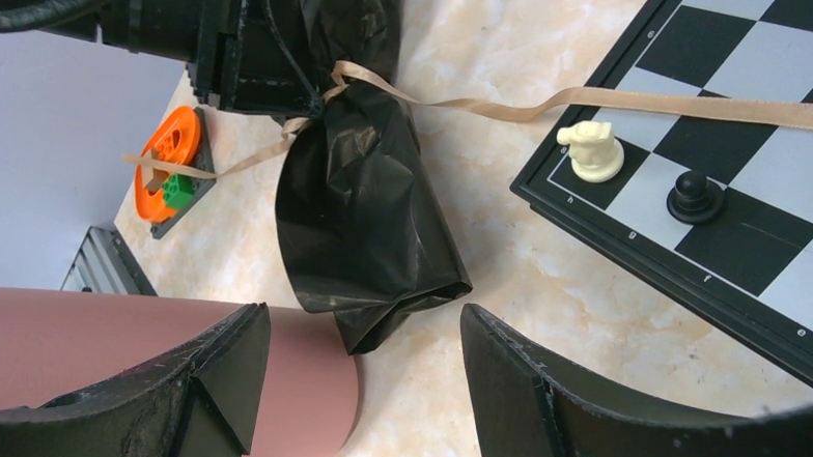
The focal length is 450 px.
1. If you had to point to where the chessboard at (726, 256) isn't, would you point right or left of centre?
left
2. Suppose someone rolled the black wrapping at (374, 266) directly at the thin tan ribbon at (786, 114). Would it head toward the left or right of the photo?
right
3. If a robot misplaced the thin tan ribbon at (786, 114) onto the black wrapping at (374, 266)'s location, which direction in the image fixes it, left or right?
right
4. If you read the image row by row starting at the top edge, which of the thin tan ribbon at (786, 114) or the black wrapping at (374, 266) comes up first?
the thin tan ribbon
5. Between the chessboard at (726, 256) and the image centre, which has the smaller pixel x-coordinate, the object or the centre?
the centre
